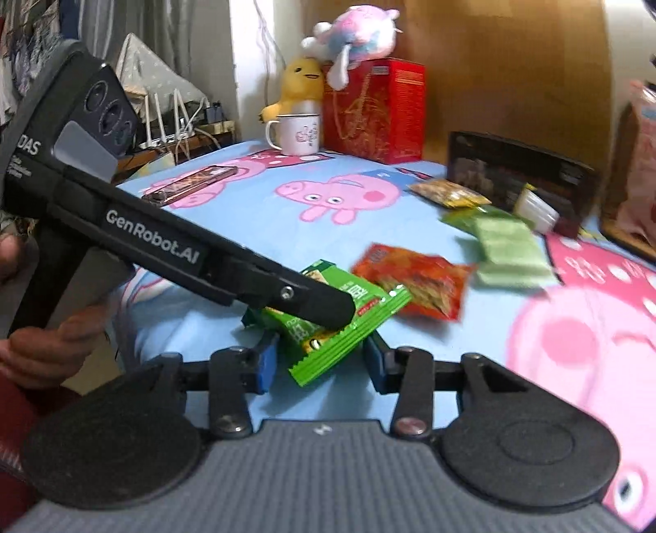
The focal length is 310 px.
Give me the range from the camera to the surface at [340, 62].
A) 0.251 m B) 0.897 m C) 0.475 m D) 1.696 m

C)

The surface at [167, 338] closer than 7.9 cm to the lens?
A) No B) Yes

A)

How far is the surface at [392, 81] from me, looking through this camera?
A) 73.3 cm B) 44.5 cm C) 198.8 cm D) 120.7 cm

B)

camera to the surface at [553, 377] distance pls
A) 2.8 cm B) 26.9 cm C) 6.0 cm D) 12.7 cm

D)

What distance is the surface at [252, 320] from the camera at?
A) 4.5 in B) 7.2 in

B)

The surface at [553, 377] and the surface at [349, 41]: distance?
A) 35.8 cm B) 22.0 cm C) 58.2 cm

C)

